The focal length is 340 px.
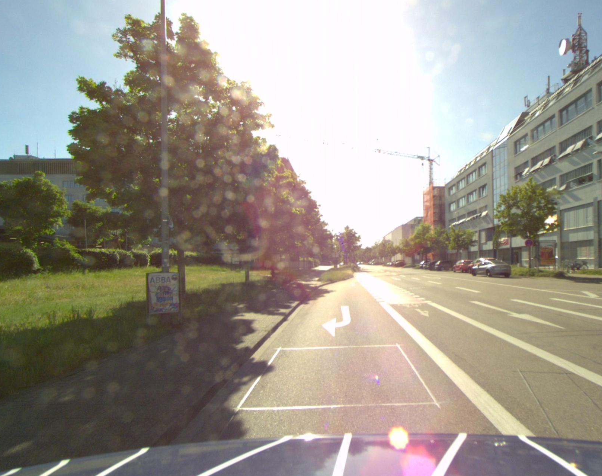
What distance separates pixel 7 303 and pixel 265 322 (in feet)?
33.7

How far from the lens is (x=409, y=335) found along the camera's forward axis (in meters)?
7.09

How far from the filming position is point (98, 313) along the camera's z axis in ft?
36.2

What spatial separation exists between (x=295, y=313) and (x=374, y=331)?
3973 millimetres

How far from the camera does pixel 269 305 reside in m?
12.4

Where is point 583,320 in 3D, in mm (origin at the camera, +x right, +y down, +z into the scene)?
(7074, 2052, 7387)

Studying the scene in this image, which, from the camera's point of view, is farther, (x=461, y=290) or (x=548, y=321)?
(x=461, y=290)

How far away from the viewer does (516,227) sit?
26679 millimetres

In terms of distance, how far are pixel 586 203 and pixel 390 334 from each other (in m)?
34.4

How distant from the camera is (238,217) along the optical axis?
36.7 ft

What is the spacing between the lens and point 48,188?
29572 mm

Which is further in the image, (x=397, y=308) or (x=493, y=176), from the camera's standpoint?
(x=493, y=176)

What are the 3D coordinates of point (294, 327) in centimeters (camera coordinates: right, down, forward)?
(-11, 235, 882)

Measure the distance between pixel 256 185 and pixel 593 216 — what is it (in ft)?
110

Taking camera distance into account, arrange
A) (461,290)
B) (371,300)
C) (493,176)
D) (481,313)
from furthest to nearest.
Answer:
(493,176) → (461,290) → (371,300) → (481,313)

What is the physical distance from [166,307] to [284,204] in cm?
1359

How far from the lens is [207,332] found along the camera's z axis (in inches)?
307

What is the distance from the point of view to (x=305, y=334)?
310 inches

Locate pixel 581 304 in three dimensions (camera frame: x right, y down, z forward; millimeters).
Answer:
(9250, 2168, 9788)

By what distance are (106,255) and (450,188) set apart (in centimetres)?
6427

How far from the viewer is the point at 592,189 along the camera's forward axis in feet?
94.0

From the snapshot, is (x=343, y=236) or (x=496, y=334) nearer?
(x=496, y=334)

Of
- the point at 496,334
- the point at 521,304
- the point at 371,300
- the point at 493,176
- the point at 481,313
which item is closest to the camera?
the point at 496,334
